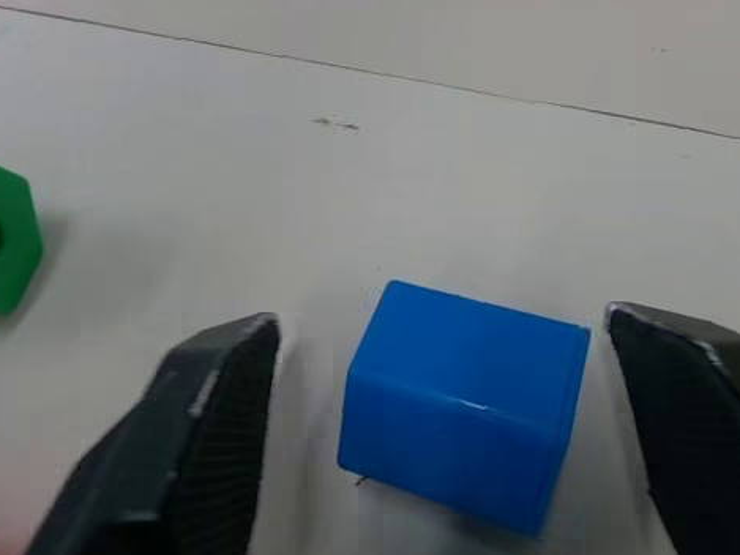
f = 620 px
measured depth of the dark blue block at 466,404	8.0 cm
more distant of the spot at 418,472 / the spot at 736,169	The spot at 736,169
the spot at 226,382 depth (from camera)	7.4 cm
